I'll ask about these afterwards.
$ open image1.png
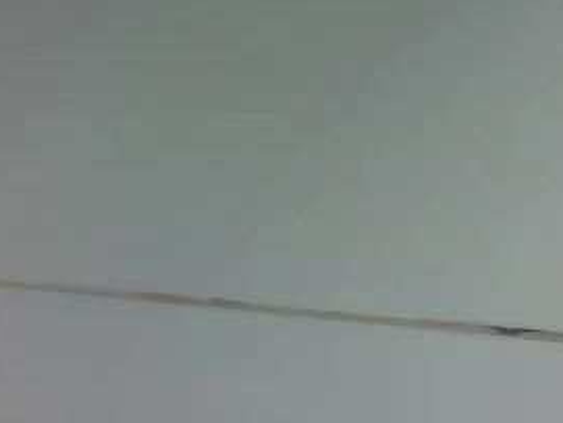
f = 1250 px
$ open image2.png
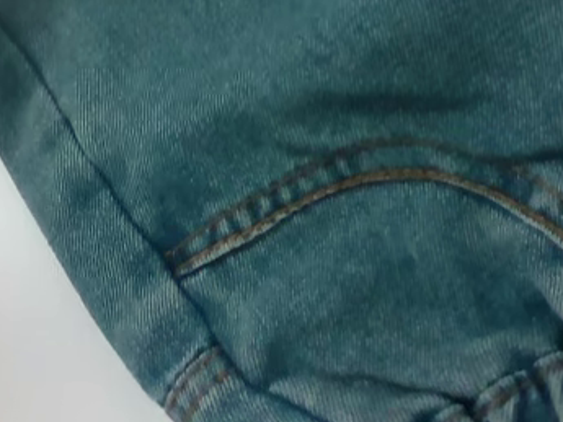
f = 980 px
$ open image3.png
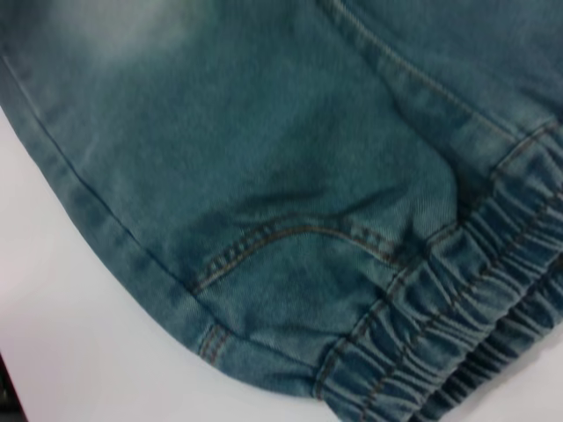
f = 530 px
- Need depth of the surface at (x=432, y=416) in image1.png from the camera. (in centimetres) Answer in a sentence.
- The camera is 36.5 cm from the surface at (x=432, y=416) in image1.png.
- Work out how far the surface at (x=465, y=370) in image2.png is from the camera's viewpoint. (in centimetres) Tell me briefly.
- About 22.1 cm from the camera.
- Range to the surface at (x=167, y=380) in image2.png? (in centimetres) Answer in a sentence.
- It's roughly 24.3 cm from the lens.
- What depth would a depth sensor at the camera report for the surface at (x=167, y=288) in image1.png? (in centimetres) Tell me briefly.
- 46.7 cm from the camera.
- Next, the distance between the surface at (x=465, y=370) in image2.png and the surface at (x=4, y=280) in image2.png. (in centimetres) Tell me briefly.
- Estimated: 13.2 cm.
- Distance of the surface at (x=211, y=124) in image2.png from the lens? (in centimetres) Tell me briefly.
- Approximately 25.1 cm.
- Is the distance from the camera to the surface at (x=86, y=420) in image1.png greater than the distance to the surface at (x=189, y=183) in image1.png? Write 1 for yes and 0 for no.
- 0
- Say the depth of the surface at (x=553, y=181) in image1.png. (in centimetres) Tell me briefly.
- Maybe 46.2 cm.
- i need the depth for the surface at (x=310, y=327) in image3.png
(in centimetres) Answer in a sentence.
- It's roughly 26.1 cm from the lens.
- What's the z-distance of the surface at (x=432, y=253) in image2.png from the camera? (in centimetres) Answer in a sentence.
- The camera is 22.9 cm from the surface at (x=432, y=253) in image2.png.
